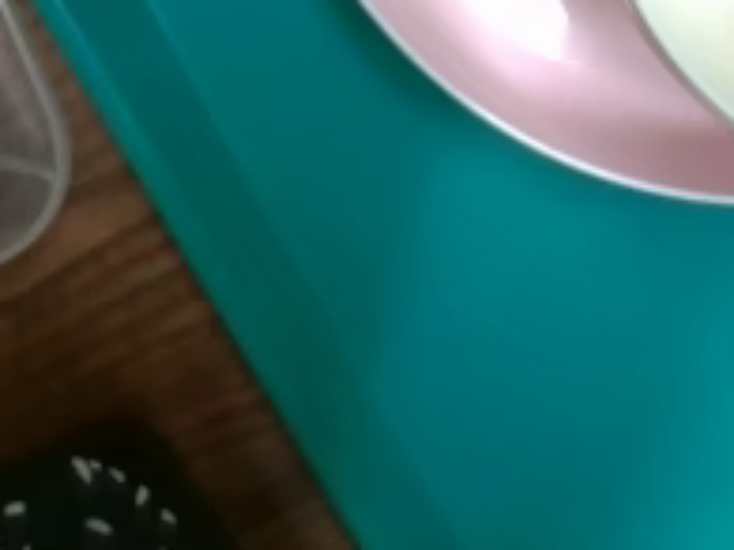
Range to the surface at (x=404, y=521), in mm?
Around 252 millimetres.
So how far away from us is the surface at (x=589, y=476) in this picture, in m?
Roughly 0.254 metres.
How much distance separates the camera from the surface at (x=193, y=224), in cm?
Estimated at 23.6 centimetres.
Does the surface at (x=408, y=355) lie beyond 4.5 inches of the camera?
yes
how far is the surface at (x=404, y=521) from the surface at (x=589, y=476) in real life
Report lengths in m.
I get 0.040 metres.
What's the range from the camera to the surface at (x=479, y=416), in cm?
25.3 centimetres.
